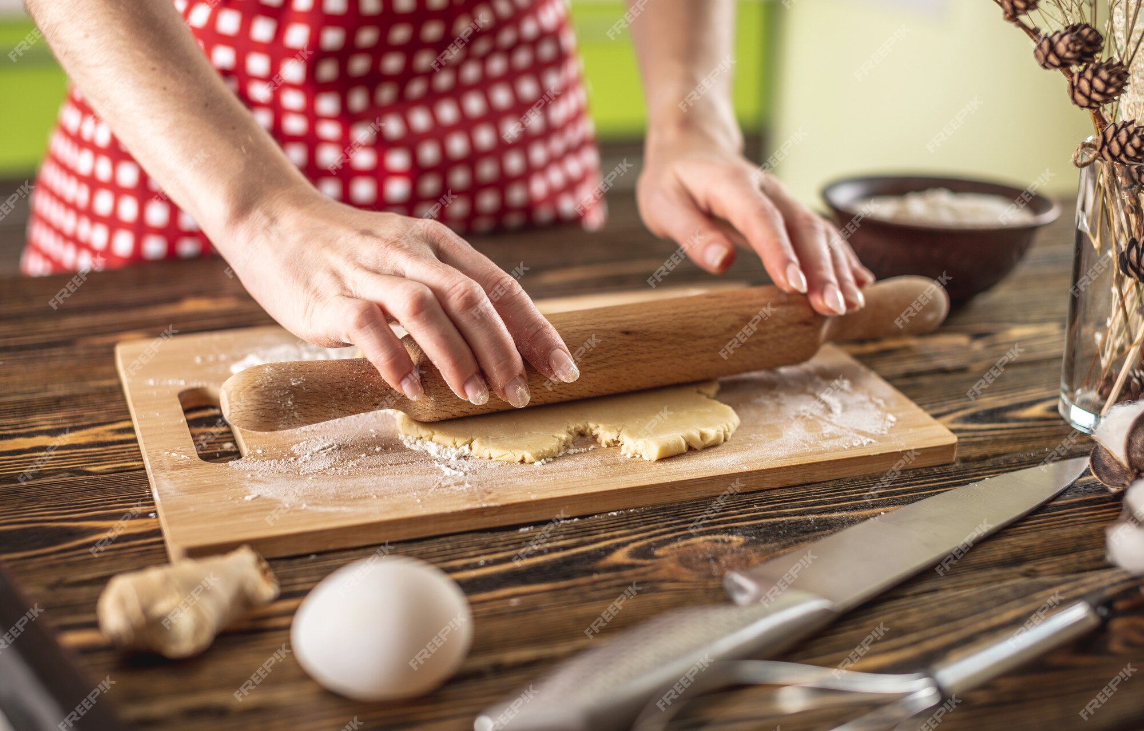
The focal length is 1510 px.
Q: How long would the raw dough @ (595, 418) be if I held it up to a ruler?
A: Approximately 5.6 inches
Q: longest dimension the wooden cutting board @ (481, 495)
A: Approximately 13.0 inches
Q: how long is the ginger root @ (183, 603)
A: Approximately 2.4 inches
